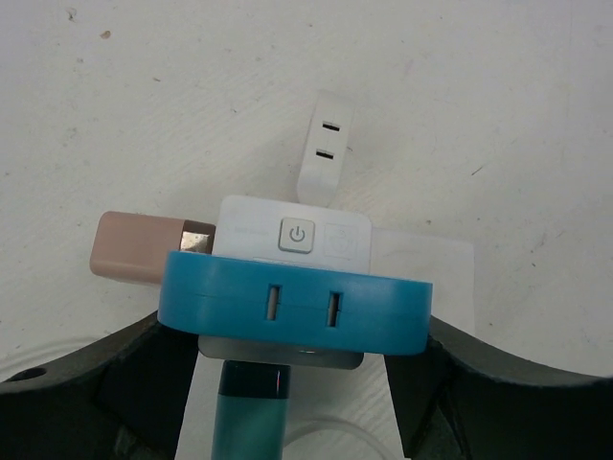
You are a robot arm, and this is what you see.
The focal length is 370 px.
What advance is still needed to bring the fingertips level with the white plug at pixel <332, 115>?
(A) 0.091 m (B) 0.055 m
B
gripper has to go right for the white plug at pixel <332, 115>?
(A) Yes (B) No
A
